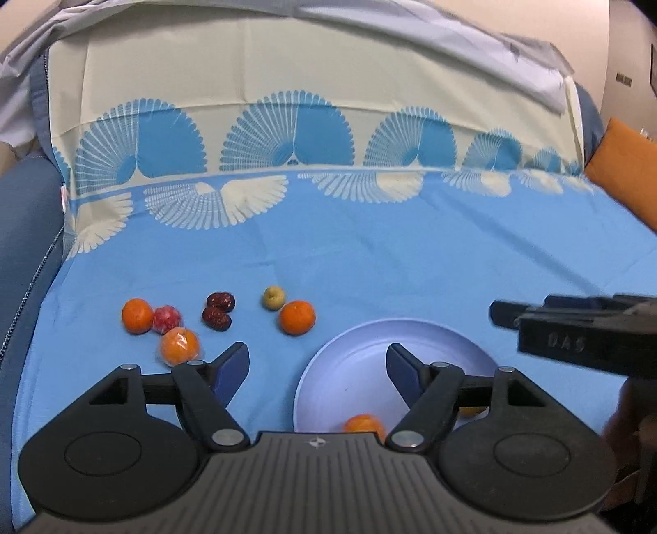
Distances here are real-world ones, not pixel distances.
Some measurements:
The vector from point (265, 408) to point (334, 146) has a length of 20 inches.
The additional distance from the camera to point (530, 108), beyond point (265, 408), is 18 inches.
The distance from the camera to point (289, 178) comes out to 22 inches.
Point (436, 394) and point (348, 364) sit about 8 inches from each other.
The camera depth at point (213, 107) is 18 inches.
